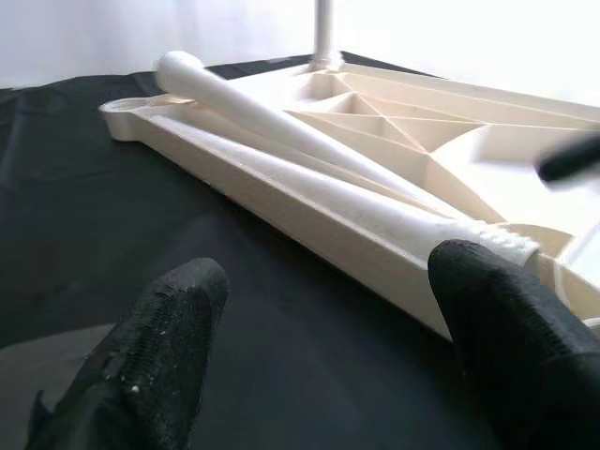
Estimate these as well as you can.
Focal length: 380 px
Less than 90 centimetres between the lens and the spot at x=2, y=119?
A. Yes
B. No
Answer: A
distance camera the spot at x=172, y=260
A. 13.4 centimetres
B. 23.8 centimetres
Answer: B
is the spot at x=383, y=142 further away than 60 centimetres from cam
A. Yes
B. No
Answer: B
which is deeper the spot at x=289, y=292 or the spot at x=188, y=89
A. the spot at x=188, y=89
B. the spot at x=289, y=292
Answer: A
